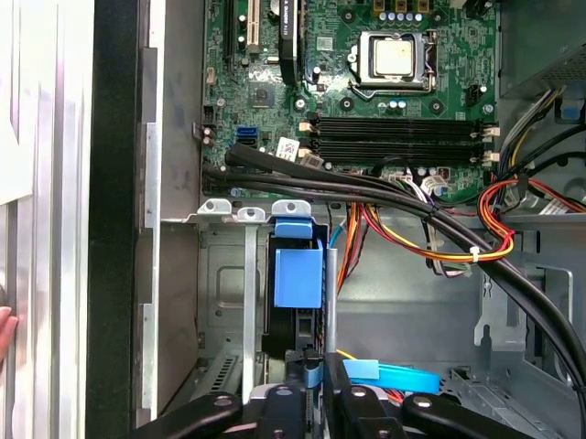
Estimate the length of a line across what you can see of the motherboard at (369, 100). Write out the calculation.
Actual size ≈ 24.5 cm
Edges: (204, 100), (494, 100)
Apparent size = 494 - 204 = 290 px
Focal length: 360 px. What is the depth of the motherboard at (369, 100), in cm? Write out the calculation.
Depth = focal length * actual size / apparent size = 360 * 24.5 / 290 = 30.4 cm
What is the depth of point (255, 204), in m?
0.31
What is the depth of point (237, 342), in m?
0.31
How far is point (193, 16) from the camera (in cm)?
28.0
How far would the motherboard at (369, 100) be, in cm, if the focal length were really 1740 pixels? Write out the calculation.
Depth = focal length * actual size / apparent size = 1740 * 24.5 / 290 = 147.0 cm
